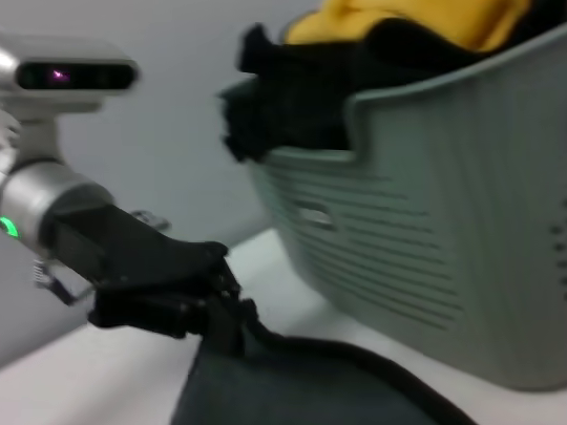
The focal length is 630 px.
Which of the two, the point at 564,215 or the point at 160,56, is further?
the point at 160,56

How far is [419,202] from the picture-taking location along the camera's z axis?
34.0 cm

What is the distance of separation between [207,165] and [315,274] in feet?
0.95

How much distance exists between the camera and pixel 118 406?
1.752 ft

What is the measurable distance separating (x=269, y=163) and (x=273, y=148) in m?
0.04

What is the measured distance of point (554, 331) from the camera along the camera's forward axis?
0.35 m

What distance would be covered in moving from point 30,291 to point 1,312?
0.04 meters

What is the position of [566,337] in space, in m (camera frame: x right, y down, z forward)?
(0.156, 0.069, 0.351)

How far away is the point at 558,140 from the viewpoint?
0.986 feet

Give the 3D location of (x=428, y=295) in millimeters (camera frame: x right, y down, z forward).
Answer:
(89, 51, 387)

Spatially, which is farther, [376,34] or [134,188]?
[134,188]

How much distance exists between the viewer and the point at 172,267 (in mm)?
387

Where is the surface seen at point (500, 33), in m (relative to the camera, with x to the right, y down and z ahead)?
(0.136, -0.113, 0.400)

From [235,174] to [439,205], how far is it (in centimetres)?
47.9

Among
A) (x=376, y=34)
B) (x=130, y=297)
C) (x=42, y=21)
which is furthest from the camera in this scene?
(x=42, y=21)

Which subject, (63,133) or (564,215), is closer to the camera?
(564,215)

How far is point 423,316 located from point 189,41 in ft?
1.53

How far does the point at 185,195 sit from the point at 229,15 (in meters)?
0.22

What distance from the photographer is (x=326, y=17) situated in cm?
50.8

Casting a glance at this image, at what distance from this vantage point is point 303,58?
494 mm

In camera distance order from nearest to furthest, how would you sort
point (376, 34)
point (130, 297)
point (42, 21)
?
point (376, 34)
point (130, 297)
point (42, 21)

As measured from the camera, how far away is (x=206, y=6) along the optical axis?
735 millimetres

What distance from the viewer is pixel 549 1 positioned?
1.151 ft
